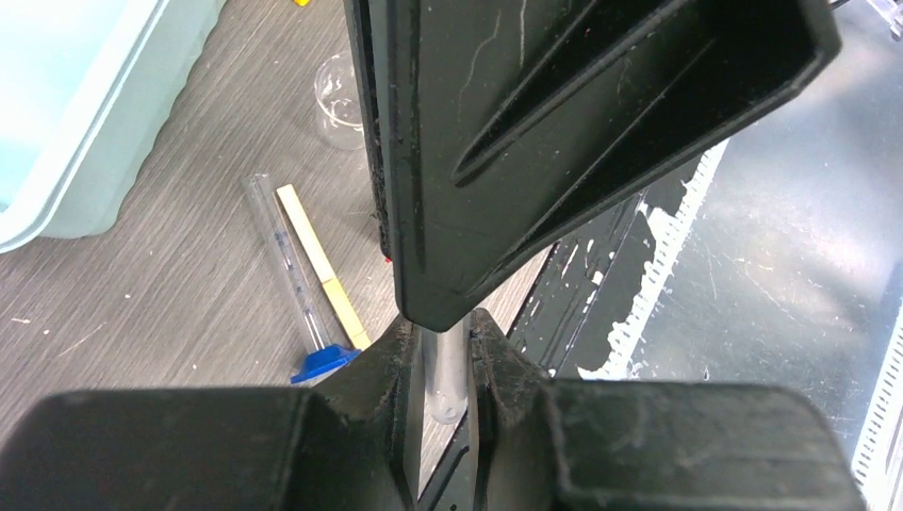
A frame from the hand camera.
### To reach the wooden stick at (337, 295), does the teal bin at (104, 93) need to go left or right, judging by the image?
right

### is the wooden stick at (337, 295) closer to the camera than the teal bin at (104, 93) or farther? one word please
farther

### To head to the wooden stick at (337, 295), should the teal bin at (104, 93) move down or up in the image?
down

